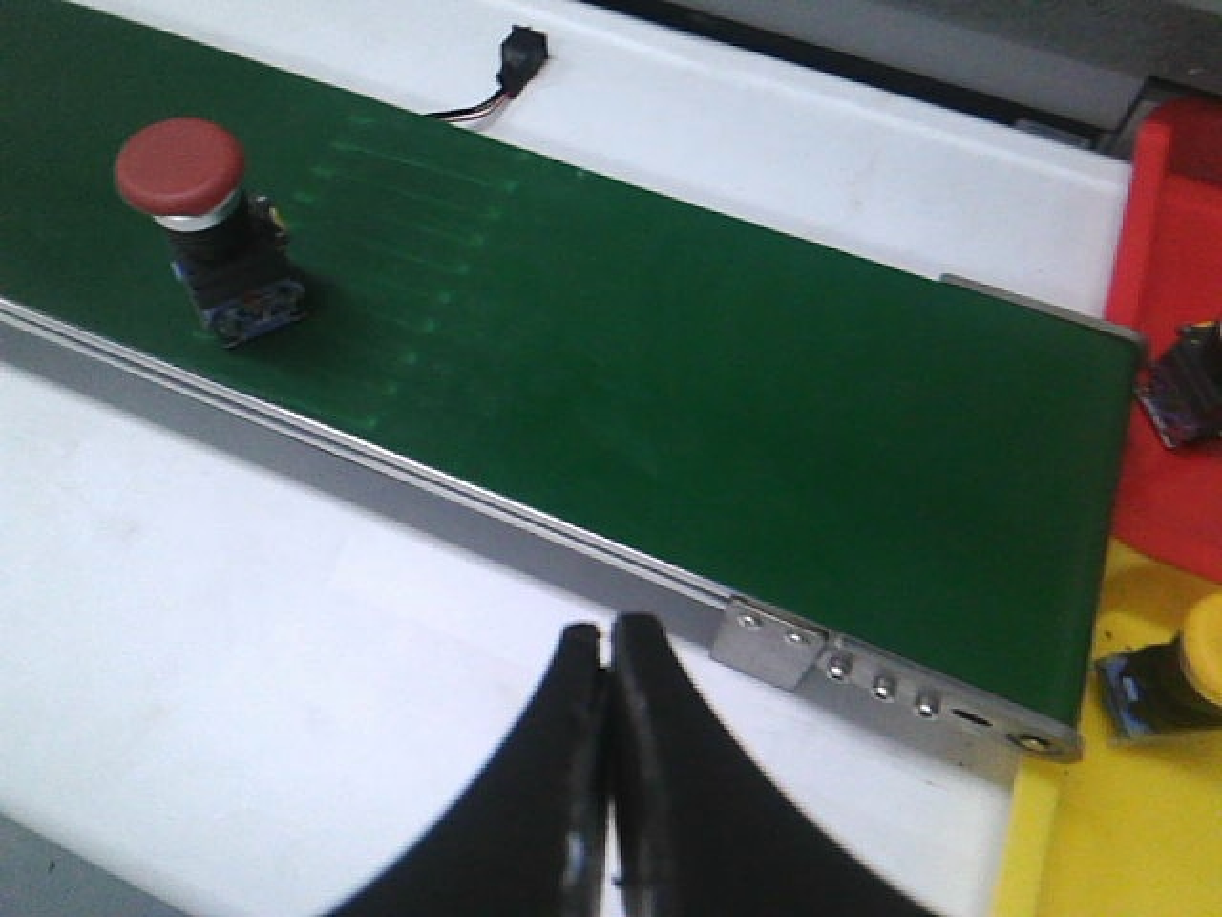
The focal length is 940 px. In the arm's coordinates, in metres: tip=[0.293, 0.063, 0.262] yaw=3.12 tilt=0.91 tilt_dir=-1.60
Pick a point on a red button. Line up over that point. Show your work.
Red button: at (201, 228)
Where the gripper would land: (631, 904)
Offset right in the image ≈ -0.131 m
Offset up in the image ≈ 0.182 m
Image right, in the arm's axes = (cos(yaw), sin(yaw)) = (cos(3.12), sin(3.12)) = (-1.000, 0.022)
Image up, in the arm's axes = (-sin(yaw), cos(yaw)) = (-0.022, -1.000)
Move = offset right · image right + offset up · image up = -0.131 · (-1.000, 0.022) + 0.182 · (-0.022, -1.000) = (0.127, -0.185) m
Goal = tip + move = (0.293, 0.063) + (0.127, -0.185) = (0.420, -0.122) m
Distance to move = √(0.127² + (-0.185)²) = 0.224 m
Lined up before moving (within 0.02 m)? 0.224 ≥ 0.02, so no
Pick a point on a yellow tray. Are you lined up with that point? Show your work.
Yellow tray: at (1127, 824)
Where the gripper would land: (631, 904)
Offset right in the image ≈ 0.175 m
Offset up in the image ≈ 0.022 m
Image right, in the arm's axes = (cos(yaw), sin(yaw)) = (cos(3.12), sin(3.12)) = (-1.000, 0.022)
Image up, in the arm's axes = (-sin(yaw), cos(yaw)) = (-0.022, -1.000)
Move = offset right · image right + offset up · image up = 0.175 · (-1.000, 0.022) + 0.022 · (-0.022, -1.000) = (-0.175, -0.018) m
Goal = tip + move = (0.293, 0.063) + (-0.175, -0.018) = (0.118, 0.045) m
Distance to move = √((-0.175)² + (-0.018)²) = 0.176 m
Lined up (within 0.02 m)? 0.176 ≥ 0.02, so no
